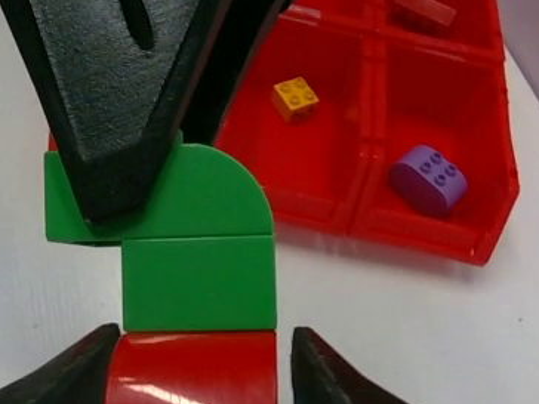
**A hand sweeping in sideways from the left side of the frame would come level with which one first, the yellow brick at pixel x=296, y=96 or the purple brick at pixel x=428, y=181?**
The yellow brick.

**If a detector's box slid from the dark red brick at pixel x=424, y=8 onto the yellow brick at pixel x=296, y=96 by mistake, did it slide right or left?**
Left.

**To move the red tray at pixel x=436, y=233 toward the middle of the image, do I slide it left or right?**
Left.

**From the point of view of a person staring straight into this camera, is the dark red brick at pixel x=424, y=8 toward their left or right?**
Left.

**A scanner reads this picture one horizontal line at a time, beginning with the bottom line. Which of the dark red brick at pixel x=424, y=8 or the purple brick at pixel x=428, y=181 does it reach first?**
The purple brick.

